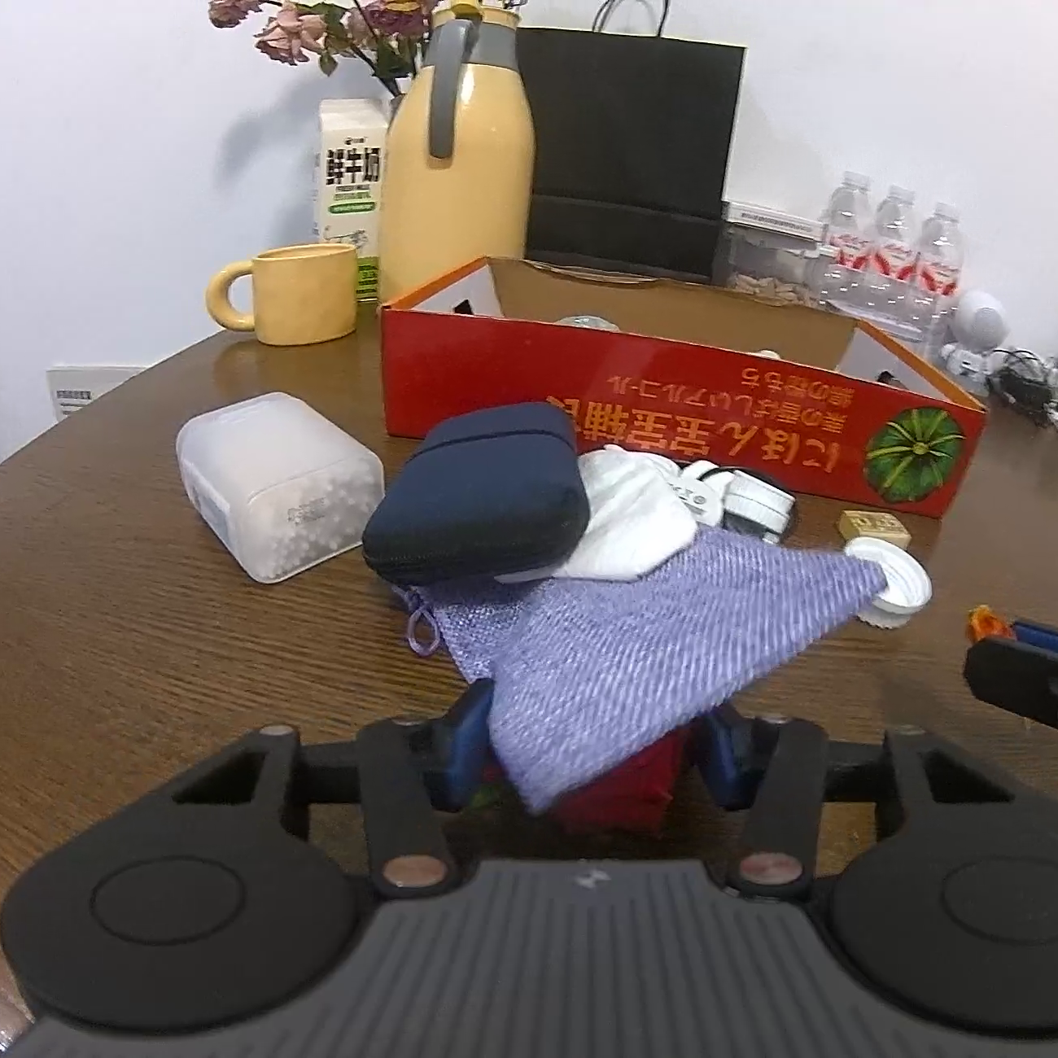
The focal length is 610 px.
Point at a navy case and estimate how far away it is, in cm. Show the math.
Position in the image: (487, 497)
Edge pixels: (377, 509), (580, 478)
Size in pixels = √((580 - 377)² + (509 - 478)²) = 205 px
True size ≈ 6.6 cm
Depth = focal length × true size / size in pixels = 610 × 6.6 / 205 = 19.6 cm
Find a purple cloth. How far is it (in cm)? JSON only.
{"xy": [596, 666], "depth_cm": 12.9}
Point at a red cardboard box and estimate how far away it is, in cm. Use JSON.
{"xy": [677, 387], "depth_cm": 28.4}
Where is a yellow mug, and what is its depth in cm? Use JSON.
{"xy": [306, 303], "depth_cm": 42.7}
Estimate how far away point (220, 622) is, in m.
0.18
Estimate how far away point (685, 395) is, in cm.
28.6
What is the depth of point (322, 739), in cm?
15.2
